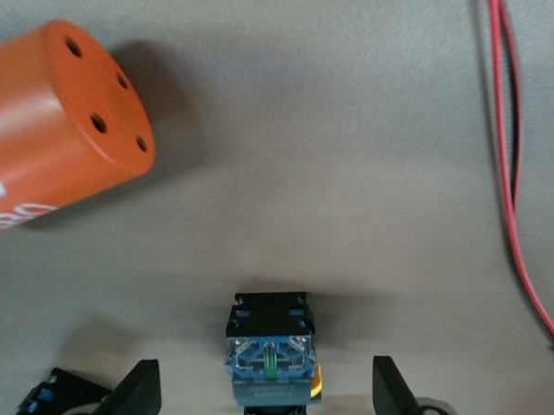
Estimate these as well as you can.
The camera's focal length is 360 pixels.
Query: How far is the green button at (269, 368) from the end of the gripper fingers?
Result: That's about 0.9 inches.
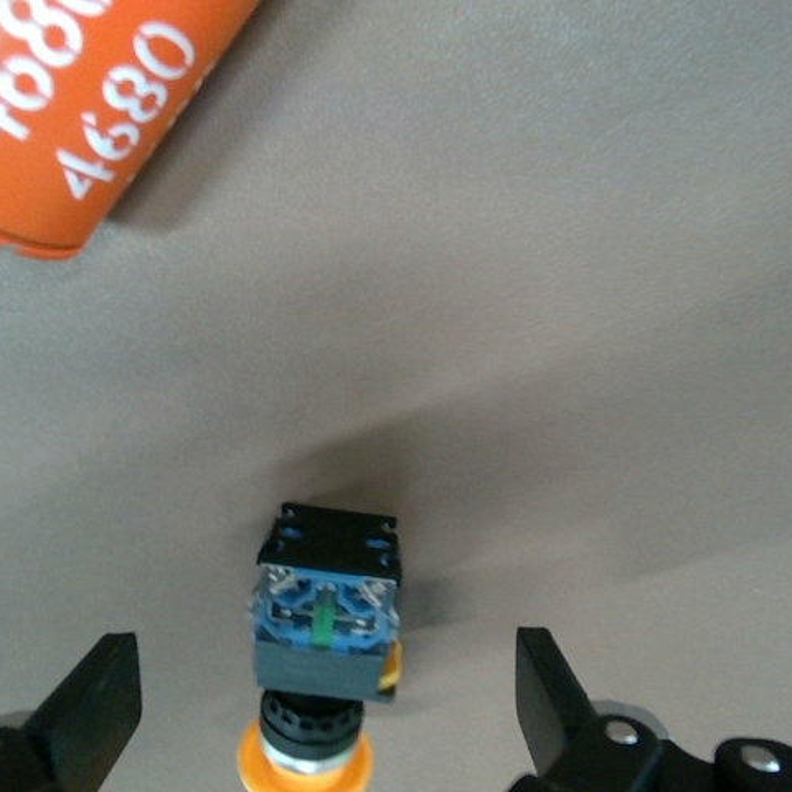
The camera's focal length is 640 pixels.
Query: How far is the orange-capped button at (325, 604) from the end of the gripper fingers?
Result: That's about 0.6 inches.
